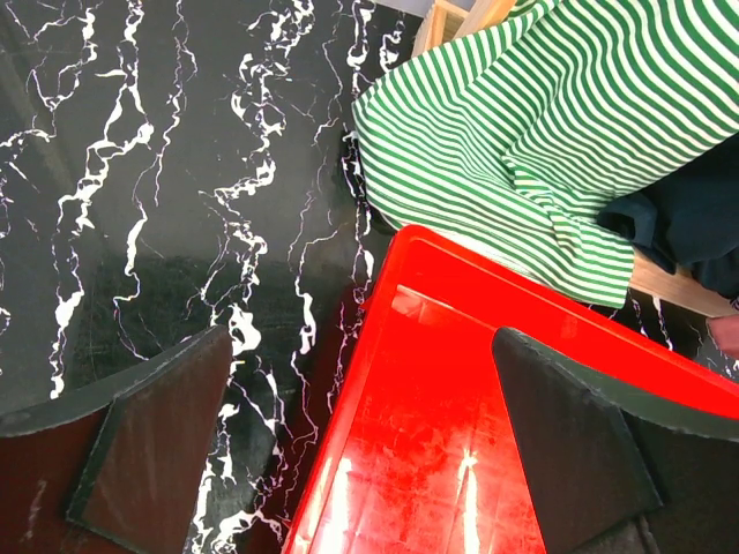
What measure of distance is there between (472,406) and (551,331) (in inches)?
3.99

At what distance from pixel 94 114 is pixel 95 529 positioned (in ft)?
1.301

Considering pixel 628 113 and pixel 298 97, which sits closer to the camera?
pixel 628 113

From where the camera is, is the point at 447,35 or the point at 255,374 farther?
the point at 447,35

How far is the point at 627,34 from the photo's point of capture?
13.21 inches

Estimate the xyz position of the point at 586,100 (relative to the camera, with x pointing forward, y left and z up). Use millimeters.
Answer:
(369, -178, 149)

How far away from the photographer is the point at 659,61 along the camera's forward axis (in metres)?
0.320

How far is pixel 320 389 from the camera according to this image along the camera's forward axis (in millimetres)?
367

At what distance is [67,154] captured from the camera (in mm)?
357

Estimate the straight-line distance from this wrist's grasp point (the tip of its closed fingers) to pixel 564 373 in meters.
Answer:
0.066

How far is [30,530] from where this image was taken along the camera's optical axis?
64 mm

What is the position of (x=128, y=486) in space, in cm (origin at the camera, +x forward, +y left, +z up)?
(8.5, 4.6, -3.9)

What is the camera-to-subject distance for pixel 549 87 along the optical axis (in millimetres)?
404

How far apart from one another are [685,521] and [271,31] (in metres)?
0.524

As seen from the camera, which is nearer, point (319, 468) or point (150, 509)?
point (150, 509)

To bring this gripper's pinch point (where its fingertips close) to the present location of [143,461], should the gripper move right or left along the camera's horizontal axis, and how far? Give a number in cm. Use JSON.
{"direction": "left", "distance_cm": 4.4}

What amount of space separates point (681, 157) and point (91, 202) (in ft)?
1.578

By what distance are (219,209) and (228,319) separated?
0.097 m

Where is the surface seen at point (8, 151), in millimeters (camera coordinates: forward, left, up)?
(343, 279, 100)

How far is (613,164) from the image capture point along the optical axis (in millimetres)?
407

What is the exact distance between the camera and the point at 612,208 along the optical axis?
454mm

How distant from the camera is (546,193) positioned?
1.504 feet

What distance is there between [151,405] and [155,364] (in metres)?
0.016

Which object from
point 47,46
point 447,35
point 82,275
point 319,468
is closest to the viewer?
point 319,468

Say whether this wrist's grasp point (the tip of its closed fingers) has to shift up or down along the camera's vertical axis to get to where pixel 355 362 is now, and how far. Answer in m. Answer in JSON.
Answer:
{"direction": "down", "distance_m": 0.036}

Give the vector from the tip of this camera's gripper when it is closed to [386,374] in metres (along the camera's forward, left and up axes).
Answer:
(0.236, -0.015, -0.061)

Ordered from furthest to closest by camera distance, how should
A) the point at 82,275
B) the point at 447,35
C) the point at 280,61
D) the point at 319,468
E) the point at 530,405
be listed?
the point at 447,35 → the point at 280,61 → the point at 82,275 → the point at 319,468 → the point at 530,405
